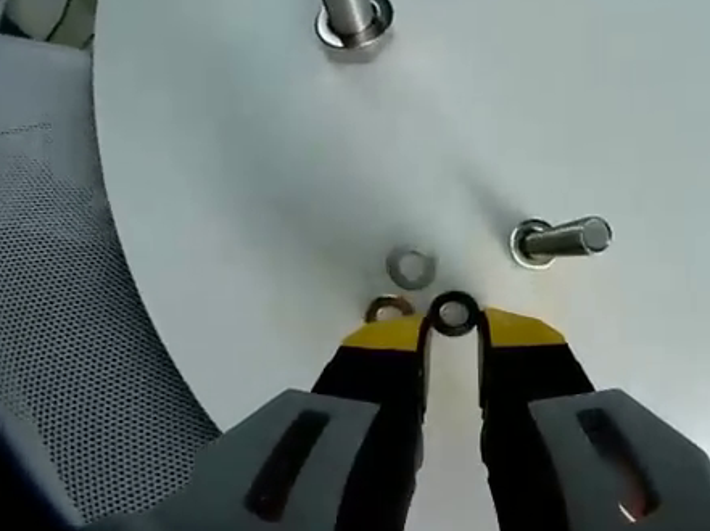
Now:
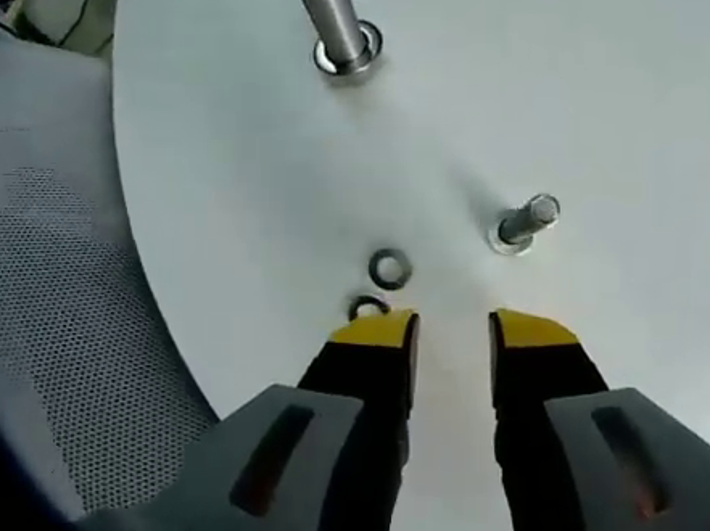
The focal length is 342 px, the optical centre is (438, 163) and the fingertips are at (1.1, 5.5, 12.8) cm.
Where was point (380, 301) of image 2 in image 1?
[401, 302]
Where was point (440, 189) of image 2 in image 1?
[453, 184]
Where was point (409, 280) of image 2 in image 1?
[433, 279]
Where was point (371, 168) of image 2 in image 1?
[382, 154]
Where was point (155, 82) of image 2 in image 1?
[140, 69]
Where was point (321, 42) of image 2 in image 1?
[324, 12]
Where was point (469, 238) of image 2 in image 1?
[489, 245]
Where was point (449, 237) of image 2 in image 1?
[467, 240]
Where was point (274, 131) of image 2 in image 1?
[272, 114]
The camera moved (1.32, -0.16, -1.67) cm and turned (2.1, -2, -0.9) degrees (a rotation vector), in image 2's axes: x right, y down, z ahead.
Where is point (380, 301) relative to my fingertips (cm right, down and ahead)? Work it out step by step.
Match in image 1: (401, 302)
Lens distortion: small
With the camera's turn undone = (401, 302) rotated by (-2.1, 2, 0.9) degrees = (410, 316)
Parallax in x = 410 − 380 = 30 px
Pixels from centre = 410 − 438 = -28 px
Depth = (focal length × move right − pixels from centre × move ahead) / parallax = (342 × 1.32 − (-28) × (-1.67)) / 30 = (451.44 − 46.76) / 30 = 404.68 / 30 = 13.5 cm
Right of the camera ≈ -2.5 cm
Down from the camera ≈ 5.8 cm
From the fingertips = (right, down, depth) − fingertips = (-2.5, 5.8, 13.5) − (1.1, 5.5, 12.8) = (-3.6, 0.3, 0.7) cm
If I closed now, would that point be between the fingertips? maybe
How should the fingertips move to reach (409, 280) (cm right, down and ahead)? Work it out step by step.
Match in image 1: (433, 279)
Lens distortion: small
With the camera's turn undone = (433, 279) rotated by (-2.1, 2, 0.9) degrees = (443, 293)
Parallax in x = 443 − 409 = 34 px
Pixels from centre = 443 − 438 = 5 px
Depth = (focal length × move right − pixels from centre × move ahead) / parallax = (342 × 1.32 − 5 × (-1.67)) / 34 = (451.44 − (-8.35)) / 34 = 459.79 / 34 = 13.5 cm
Right of the camera ≈ -1.2 cm
Down from the camera ≈ 4.8 cm
From the fingertips = (right, down, depth) − fingertips = (-1.2, 4.8, 13.5) − (1.1, 5.5, 12.8) = (-2.3, -0.7, 0.7) cm
If I closed now, would that point be between the fingertips? maybe
